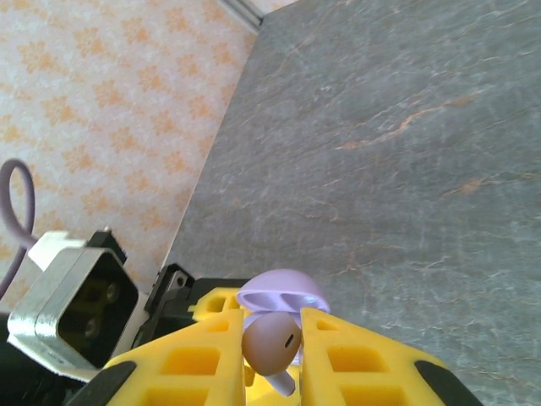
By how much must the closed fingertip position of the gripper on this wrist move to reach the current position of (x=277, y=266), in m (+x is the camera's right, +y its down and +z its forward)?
(0.005, 0.059, 0.374)

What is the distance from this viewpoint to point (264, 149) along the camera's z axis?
1.918ft

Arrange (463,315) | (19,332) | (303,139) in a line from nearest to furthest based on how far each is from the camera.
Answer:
1. (19,332)
2. (463,315)
3. (303,139)

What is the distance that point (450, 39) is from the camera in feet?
1.26

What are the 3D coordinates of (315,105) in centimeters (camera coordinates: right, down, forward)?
(6.6, -15.0, 52.3)

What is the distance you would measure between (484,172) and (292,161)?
0.894 ft

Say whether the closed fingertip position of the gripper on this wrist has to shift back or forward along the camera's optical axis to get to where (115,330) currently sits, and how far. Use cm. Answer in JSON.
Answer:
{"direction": "forward", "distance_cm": 6.1}

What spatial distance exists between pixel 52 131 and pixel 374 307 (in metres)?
0.64

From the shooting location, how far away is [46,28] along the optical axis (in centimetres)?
58.6

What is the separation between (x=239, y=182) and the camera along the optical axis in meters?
0.61

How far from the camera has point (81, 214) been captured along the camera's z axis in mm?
678

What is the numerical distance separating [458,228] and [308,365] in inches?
11.79

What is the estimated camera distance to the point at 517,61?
1.055 ft

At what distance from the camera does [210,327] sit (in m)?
0.08

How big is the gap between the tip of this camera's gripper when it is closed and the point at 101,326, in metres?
0.10

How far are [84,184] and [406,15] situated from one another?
0.65 m

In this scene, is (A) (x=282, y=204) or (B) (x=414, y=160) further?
(A) (x=282, y=204)

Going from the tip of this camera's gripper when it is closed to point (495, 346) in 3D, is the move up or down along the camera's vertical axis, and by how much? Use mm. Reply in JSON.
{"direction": "down", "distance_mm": 82}

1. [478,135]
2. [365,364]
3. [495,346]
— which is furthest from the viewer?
[478,135]

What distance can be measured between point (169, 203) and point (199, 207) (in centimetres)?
14.3

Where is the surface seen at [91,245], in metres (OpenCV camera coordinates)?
(-0.090, 0.022, 0.162)

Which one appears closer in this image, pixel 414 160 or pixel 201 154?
pixel 414 160

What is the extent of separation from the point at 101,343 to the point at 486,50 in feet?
1.40

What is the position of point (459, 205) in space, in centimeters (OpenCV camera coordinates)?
(17.9, 0.5, 31.7)

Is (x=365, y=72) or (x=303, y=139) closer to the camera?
(x=365, y=72)

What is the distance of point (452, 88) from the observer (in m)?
0.36

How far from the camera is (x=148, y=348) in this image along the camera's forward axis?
68 millimetres
